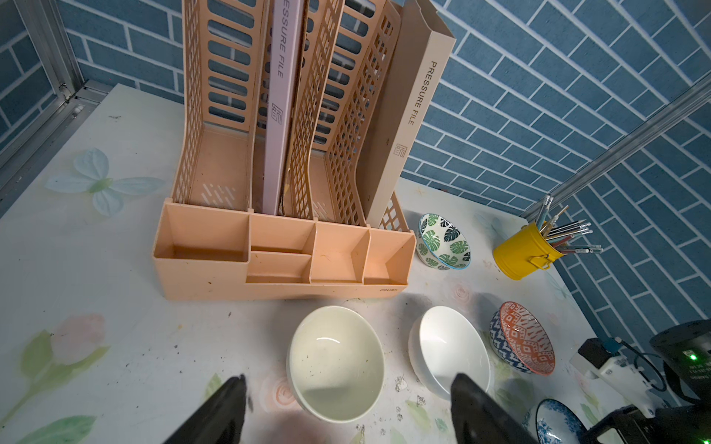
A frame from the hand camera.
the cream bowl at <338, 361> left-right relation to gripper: left
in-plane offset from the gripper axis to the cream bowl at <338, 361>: 15 mm to the left, 200 mm down
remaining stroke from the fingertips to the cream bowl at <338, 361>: 158 mm
